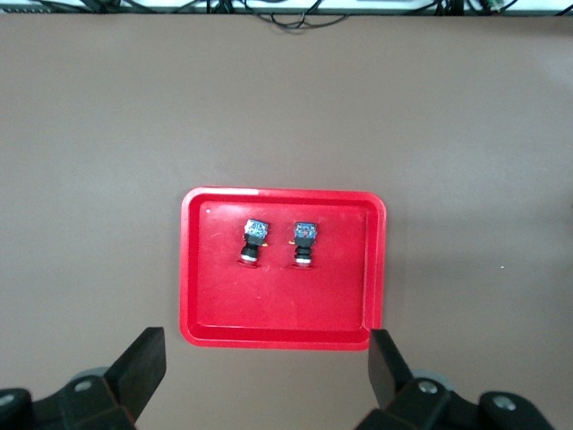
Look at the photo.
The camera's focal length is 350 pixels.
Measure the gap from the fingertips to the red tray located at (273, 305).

44.4 centimeters

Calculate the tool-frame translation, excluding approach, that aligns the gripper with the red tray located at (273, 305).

left 1.8 centimeters, down 12.4 centimeters

